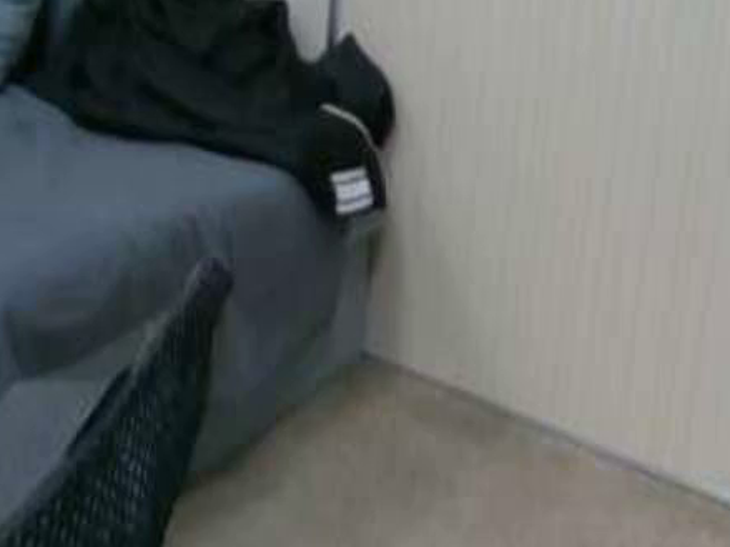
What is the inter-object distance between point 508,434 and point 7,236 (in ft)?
2.335

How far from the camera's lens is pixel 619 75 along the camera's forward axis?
1.117m

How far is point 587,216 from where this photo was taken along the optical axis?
1.168m

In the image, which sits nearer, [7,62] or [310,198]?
[310,198]

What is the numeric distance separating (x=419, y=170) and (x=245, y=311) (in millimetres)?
394

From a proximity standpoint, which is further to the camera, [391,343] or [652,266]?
[391,343]

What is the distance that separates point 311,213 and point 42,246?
39.4 cm

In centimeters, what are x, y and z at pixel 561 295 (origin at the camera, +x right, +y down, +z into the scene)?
(29.6, 2.5, 120.6)

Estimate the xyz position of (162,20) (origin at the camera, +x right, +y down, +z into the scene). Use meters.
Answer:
(-0.302, -0.288, 1.341)

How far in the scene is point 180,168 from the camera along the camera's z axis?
107.0 centimetres

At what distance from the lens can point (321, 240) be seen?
116.2cm

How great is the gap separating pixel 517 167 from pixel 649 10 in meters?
0.258

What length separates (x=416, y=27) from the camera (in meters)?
1.282

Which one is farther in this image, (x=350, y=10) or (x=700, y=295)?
(x=350, y=10)

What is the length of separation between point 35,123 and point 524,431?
0.753 metres

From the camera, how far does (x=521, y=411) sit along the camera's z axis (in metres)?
1.268

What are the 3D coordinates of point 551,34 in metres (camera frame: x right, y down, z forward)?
(0.269, -0.259, 1.165)

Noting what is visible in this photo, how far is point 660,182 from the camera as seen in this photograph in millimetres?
1102

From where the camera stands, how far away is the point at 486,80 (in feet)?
4.036

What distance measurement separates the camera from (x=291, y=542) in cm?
98.8

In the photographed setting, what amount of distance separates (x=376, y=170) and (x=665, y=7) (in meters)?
0.460
